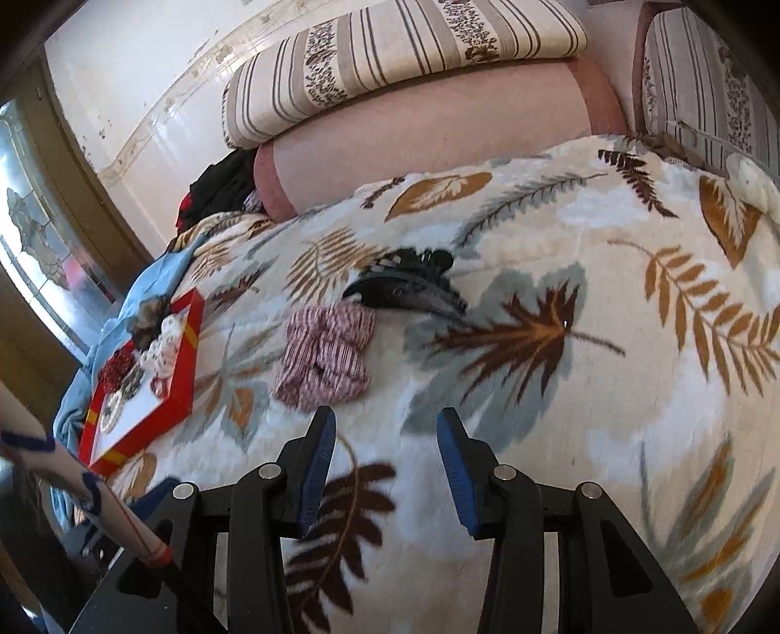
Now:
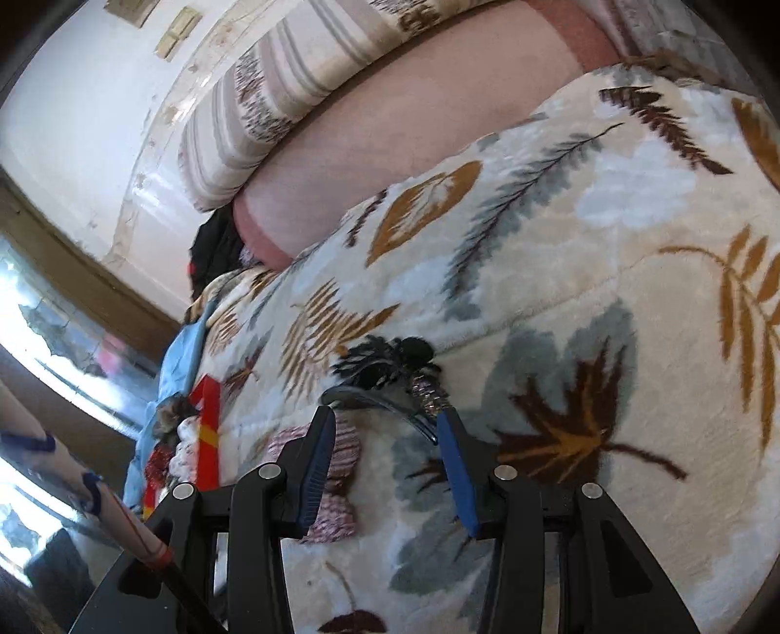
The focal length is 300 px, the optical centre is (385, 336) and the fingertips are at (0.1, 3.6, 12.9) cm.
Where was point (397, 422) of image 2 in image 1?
[408, 315]
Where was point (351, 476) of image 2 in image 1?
[363, 350]
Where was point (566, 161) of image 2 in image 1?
[558, 187]
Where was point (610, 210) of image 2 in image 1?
[581, 217]
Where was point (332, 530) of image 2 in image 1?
[339, 392]
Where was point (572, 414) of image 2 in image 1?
[543, 315]
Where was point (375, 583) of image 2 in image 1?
[384, 431]
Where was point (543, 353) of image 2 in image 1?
[524, 281]
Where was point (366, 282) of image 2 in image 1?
[385, 230]
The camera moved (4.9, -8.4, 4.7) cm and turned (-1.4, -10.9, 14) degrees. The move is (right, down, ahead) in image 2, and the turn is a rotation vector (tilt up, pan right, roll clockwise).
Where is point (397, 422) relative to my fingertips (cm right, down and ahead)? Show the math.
Same point in image 1: (408, 315)
Lens distortion: small
Corrected for the turn = (408, 315) rotated by (1.4, 10.9, -14) degrees = (460, 295)
Disparity in y = 295 − 422 = -127 px
Pixels from centre = 295 − 336 = -41 px
Depth = (focal length × move down − pixels from centre × move ahead) / disparity = (300 × (-8.4) − (-41) × 4.7) / (-127) = (-2520 − (-192.7)) / (-127) = -2327.3 / (-127) = 18.3 cm
Right of the camera ≈ 0.8 cm
Down from the camera ≈ 5.4 cm
From the fingertips = (right, down, depth) − fingertips = (0.8, 5.4, 18.3) − (0.1, 3.6, 12.9) = (0.7, 1.8, 5.4) cm
If I closed now, would that point be between the fingertips? no
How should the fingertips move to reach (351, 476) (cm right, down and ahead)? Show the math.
Same point in image 1: (363, 350)
Lens distortion: too large to triangulate
Depth ≈ 17.6 cm
Right of the camera ≈ -2.2 cm
Down from the camera ≈ 8.9 cm
From the fingertips = (right, down, depth) − fingertips = (-2.2, 8.9, 17.6) − (0.1, 3.6, 12.9) = (-2.3, 5.3, 4.7) cm
If I closed now, would that point be between the fingertips? no
